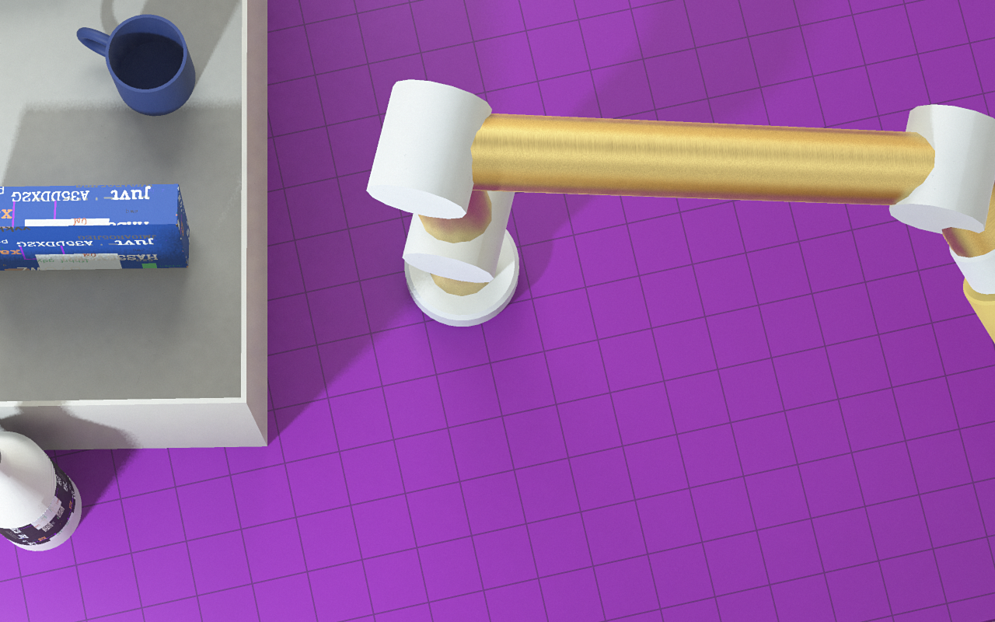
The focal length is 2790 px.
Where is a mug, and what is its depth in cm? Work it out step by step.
Location: (146, 63)
Edge pixels: (120, 23), (181, 106)
Apparent size = sqrt((181 - 120)**2 + (106 - 23)**2) = 103 px
Physical size ~ 9.4 cm
Depth = focal length * physical size / apparent size = 2790 * 9.4 / 103 = 254.6 cm
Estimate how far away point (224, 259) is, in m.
2.526
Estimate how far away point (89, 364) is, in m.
2.505
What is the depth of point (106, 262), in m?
2.503
